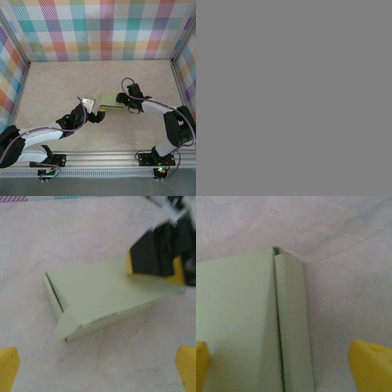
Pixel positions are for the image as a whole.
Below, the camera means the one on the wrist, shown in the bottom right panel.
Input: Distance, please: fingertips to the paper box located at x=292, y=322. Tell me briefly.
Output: roughly 2.0 centimetres
